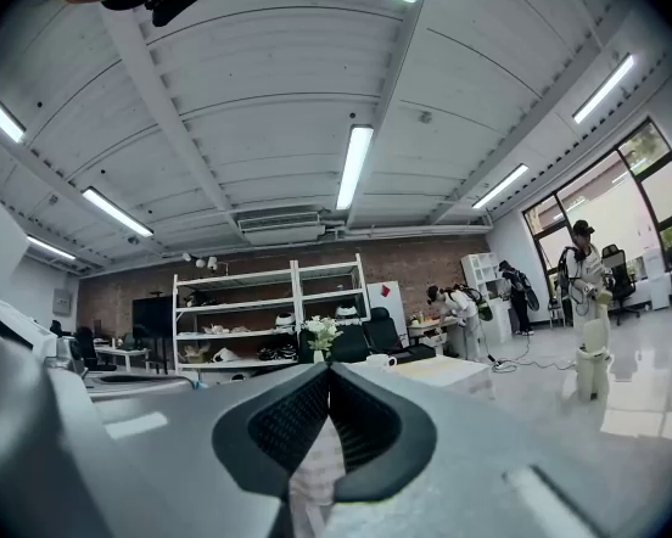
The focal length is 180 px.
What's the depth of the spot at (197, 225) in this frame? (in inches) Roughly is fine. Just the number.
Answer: 105
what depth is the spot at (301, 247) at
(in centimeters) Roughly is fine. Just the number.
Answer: 337
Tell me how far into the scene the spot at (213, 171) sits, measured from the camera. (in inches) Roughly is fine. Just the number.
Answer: 70
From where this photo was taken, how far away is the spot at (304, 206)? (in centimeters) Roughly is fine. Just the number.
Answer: 285
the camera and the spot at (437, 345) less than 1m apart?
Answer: no
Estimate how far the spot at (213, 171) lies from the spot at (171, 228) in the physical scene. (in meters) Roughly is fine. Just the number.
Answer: 1.69
